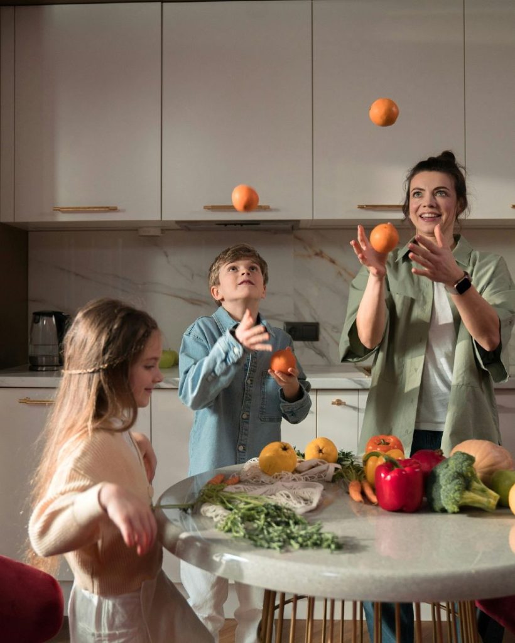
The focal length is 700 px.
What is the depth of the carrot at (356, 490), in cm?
132.1
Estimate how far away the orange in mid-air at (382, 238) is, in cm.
174.3
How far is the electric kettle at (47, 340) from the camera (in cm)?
304.1
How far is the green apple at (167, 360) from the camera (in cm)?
314.5
